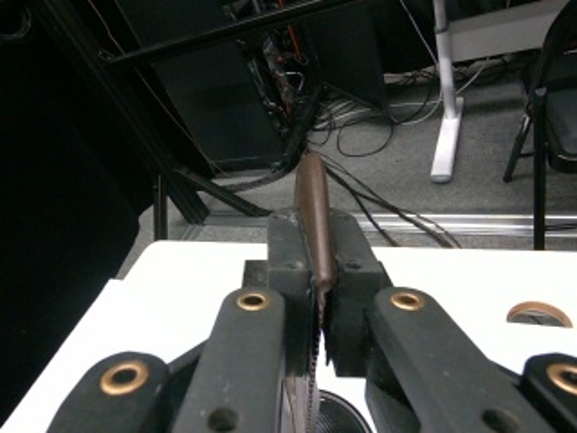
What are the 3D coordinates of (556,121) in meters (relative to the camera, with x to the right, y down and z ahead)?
(0.547, -0.194, 0.813)

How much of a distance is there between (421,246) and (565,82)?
1.863 ft

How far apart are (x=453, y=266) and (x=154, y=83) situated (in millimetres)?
1307

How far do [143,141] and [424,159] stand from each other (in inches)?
41.38

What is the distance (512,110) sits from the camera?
1534mm

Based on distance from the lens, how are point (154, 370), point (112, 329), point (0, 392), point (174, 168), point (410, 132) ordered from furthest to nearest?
point (410, 132) → point (174, 168) → point (0, 392) → point (112, 329) → point (154, 370)

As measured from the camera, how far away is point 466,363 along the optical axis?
0.186ft

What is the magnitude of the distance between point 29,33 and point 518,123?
168.9cm

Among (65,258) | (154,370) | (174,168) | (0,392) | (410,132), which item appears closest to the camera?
(154,370)

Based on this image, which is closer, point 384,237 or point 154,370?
point 154,370

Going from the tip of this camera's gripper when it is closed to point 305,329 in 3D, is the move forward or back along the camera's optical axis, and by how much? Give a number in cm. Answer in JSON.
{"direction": "back", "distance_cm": 3.3}

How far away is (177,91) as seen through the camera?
1539mm

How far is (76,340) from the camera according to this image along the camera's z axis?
20.31 inches

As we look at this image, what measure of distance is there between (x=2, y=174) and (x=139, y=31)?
23.37 inches

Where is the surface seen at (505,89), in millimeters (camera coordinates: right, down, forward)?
(900, -527, 1644)

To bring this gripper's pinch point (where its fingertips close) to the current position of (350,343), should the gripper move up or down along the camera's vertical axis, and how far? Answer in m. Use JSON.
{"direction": "down", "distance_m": 0.020}

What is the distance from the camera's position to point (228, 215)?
173.4cm

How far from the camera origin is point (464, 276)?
1.352 ft

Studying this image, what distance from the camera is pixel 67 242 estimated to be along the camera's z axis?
4.306ft

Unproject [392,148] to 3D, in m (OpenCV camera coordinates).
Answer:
(0.427, -0.279, 1.630)

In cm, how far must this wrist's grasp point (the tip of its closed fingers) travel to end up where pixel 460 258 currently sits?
36.6

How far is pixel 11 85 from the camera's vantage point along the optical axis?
113.1 centimetres

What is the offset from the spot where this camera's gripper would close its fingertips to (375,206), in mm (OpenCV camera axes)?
(311, -42, 1318)

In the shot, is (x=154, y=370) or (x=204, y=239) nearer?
(x=154, y=370)

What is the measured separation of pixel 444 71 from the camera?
143.9 cm

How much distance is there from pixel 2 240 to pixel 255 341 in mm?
1342
